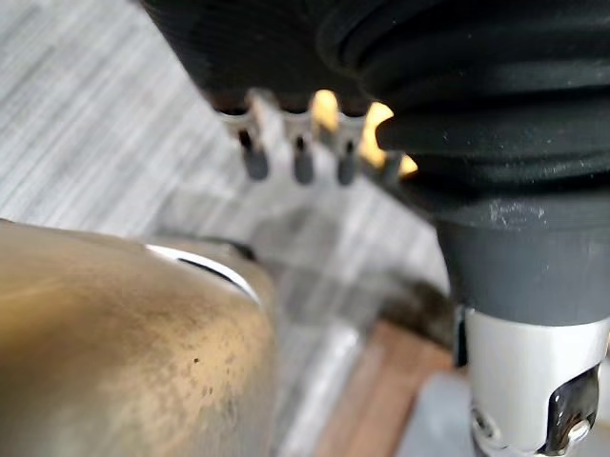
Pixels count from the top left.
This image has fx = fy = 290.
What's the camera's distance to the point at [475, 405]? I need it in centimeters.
Around 10.2 centimeters.
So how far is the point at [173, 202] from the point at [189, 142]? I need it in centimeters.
Around 10.7 centimeters, point to point.
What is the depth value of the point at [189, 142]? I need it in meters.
0.495 meters or so.
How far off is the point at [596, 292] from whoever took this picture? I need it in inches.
It's about 2.4 inches away.
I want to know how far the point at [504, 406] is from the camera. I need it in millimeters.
About 90 millimeters from the camera.
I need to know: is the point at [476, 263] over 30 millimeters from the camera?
yes
